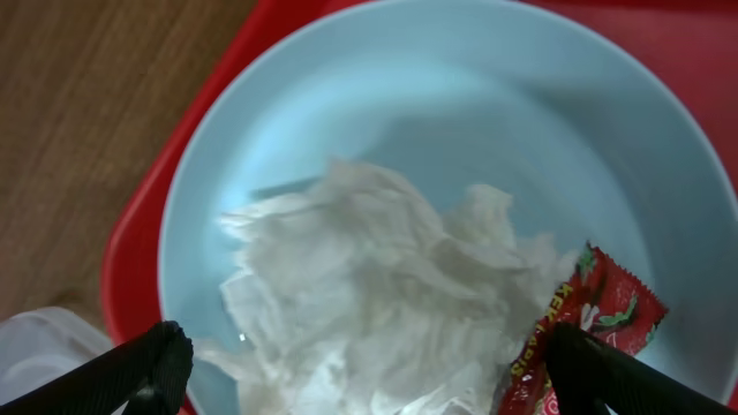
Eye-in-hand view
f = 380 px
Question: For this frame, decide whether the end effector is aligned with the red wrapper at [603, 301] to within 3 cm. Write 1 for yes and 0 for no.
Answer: 0

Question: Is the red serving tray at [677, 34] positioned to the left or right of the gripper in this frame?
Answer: right

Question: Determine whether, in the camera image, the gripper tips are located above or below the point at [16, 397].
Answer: above

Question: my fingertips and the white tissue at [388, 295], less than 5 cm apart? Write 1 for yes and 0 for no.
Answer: 1

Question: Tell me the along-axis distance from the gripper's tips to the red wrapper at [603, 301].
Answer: about 1.1 cm

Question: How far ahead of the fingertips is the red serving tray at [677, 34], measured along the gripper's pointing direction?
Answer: about 6.5 cm

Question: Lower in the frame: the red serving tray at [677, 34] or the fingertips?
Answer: the fingertips

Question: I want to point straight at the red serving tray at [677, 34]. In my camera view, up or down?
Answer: up

